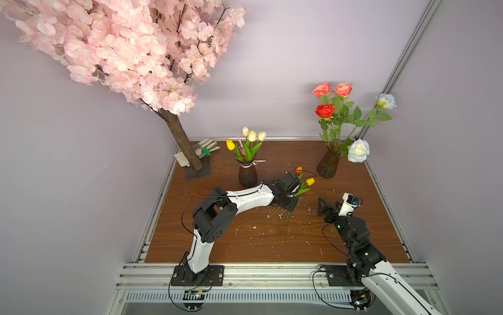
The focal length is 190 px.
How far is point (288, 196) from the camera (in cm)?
78.8
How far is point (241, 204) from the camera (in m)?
0.53
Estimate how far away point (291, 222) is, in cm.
89.0
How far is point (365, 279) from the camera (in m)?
0.62
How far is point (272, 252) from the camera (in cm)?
80.8
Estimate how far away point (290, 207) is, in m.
0.80
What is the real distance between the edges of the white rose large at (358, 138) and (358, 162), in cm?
8.9
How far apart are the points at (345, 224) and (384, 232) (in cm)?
37.8
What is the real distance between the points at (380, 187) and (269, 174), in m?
0.62
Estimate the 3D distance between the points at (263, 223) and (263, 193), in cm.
32.9
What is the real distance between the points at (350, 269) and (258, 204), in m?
0.40
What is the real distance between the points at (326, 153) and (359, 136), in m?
0.43
